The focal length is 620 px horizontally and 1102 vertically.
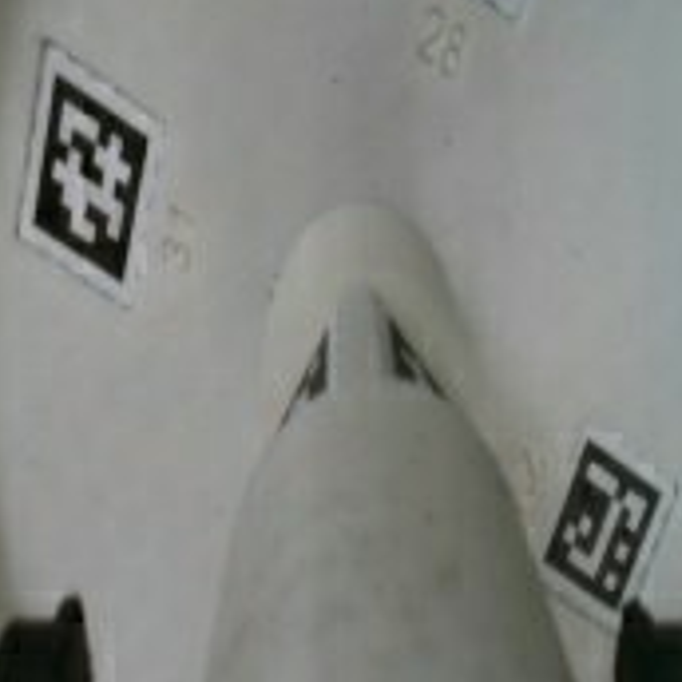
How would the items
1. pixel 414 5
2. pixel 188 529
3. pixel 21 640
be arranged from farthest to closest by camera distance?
pixel 188 529 → pixel 414 5 → pixel 21 640

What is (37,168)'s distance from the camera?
0.424ft

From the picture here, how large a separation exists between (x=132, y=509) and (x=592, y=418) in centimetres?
10.7

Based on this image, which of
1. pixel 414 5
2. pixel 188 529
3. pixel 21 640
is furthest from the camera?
pixel 188 529

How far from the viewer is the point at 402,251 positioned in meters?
0.129

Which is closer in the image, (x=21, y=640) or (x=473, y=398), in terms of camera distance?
(x=21, y=640)

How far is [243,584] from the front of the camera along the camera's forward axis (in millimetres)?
65

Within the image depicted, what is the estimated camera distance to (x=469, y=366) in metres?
0.141

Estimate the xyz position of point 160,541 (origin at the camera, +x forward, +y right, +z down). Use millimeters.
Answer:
(148, -43, 27)

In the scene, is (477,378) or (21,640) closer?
(21,640)

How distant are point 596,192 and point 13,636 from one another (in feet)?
0.380

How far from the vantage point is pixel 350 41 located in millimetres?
126

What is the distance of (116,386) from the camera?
0.140 meters

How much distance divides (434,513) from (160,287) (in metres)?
0.090

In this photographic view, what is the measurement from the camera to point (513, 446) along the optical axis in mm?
145

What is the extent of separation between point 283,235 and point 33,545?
74mm

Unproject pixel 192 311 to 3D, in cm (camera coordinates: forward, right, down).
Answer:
(13.7, -3.3, -0.4)

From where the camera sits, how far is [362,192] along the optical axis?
0.132 metres

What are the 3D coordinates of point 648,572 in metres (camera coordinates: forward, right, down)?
(0.153, 0.073, 0.031)

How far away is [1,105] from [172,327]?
0.140ft

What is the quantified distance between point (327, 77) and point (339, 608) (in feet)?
0.281

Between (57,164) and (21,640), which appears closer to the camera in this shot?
(21,640)

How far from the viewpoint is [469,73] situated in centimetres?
12.8
